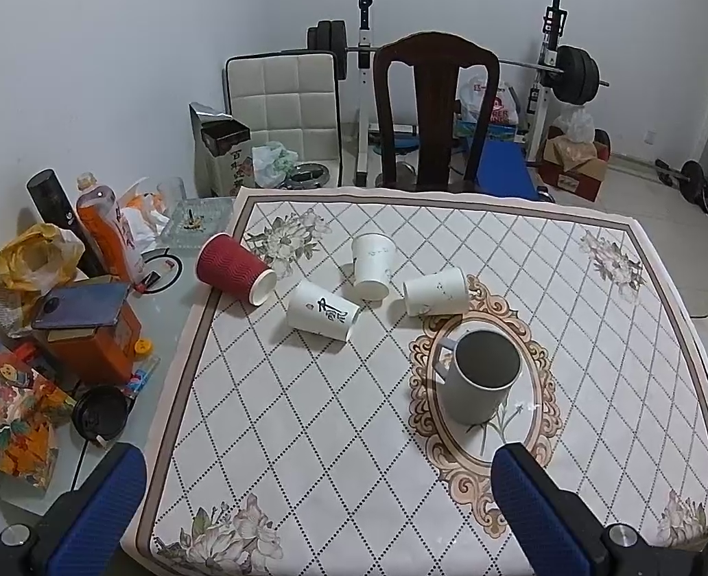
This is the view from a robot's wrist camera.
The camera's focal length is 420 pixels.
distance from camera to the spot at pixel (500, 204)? 83.7 centimeters
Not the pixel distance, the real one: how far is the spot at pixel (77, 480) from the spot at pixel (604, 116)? 312.3 centimeters
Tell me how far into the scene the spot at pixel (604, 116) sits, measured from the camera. 229.7 centimeters
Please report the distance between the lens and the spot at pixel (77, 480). 43.8 centimeters
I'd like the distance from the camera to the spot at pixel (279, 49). 212.5 centimeters
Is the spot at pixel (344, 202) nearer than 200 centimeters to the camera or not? yes
